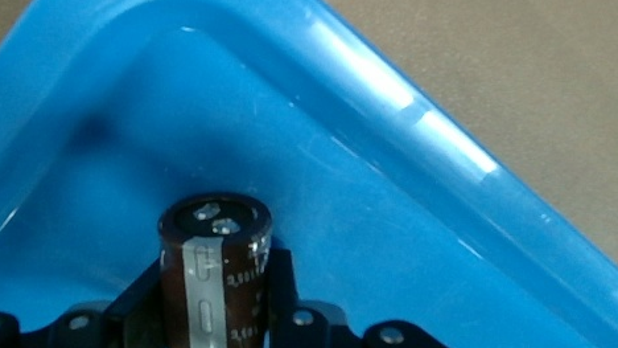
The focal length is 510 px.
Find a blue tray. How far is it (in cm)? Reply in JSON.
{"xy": [173, 68], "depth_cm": 13.7}
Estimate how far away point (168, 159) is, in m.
0.145
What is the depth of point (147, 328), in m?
0.125
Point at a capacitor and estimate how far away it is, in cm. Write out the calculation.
Pixel: (214, 236)
Endpoints: (164, 304), (263, 304)
Size in the image = 263 - 164 = 99 px
Real size ≈ 2.5 cm
Distance = focal length × real size / size in the image = 510 × 2.5 / 99 = 12.9 cm
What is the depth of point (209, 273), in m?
0.124
